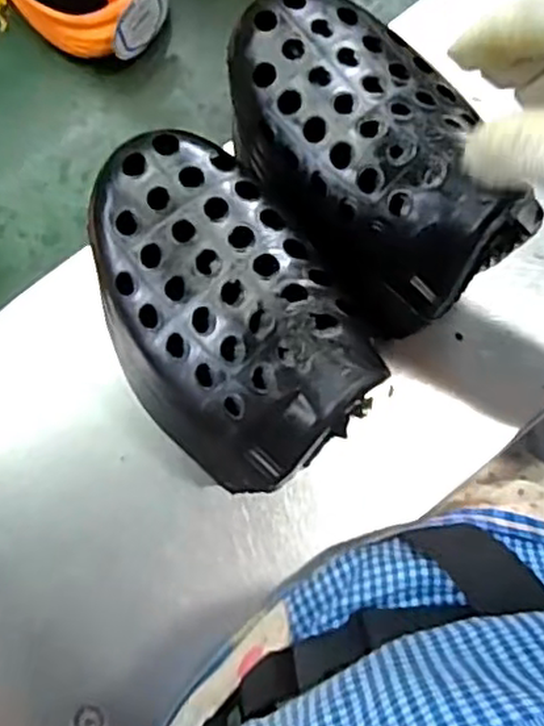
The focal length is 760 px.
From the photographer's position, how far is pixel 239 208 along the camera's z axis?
29.3cm

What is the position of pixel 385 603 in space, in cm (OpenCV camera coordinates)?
(5.5, 11.5, 38.0)

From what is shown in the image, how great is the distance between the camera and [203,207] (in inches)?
11.51

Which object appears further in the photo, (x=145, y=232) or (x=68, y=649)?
(x=68, y=649)

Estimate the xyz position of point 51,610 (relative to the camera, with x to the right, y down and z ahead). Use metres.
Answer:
(-0.119, 0.132, 0.420)

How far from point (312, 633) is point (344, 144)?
23.7 centimetres

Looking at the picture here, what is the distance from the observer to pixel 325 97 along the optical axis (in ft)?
0.96

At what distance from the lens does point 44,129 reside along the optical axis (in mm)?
469

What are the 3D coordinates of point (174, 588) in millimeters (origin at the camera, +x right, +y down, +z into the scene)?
(-53, 119, 417)

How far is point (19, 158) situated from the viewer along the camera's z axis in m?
0.47

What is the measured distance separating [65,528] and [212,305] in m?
0.20

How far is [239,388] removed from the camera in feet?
0.94

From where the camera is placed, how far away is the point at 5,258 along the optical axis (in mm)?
461

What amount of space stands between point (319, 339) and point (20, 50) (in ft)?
1.09

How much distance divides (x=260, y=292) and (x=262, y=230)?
27 millimetres

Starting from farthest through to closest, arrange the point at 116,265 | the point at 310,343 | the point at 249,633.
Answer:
1. the point at 249,633
2. the point at 116,265
3. the point at 310,343

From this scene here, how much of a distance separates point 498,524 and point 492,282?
0.14m

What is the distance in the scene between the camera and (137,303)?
0.30m

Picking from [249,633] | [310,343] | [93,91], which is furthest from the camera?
[93,91]

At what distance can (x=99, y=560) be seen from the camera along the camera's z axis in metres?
0.42

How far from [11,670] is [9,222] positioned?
25.4 cm

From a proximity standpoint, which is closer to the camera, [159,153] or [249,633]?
[159,153]

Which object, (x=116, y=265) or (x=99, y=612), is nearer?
(x=116, y=265)
